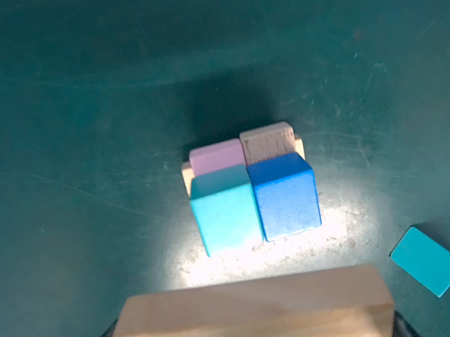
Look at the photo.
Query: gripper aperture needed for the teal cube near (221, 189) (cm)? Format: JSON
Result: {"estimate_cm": 3.0}
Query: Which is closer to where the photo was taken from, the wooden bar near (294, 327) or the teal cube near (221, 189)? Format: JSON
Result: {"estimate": "wooden bar"}
